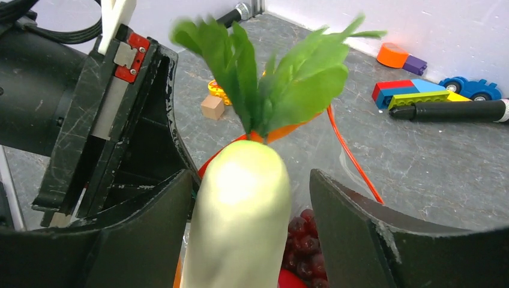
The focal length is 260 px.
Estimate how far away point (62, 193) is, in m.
0.113
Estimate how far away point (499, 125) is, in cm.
43.1
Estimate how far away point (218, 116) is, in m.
0.479
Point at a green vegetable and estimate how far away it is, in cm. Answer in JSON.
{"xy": [276, 102], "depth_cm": 13.7}
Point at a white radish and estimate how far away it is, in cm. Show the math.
Pixel: (240, 213)
Edge pixels: (193, 210), (287, 227)
Span in the image = sqrt((287 - 193)^2 + (227 - 210)^2) = 96 px
Actual span: about 4.8 cm
Depth = focal length * actual span / span in the image = 260 * 4.8 / 96 = 13.0 cm
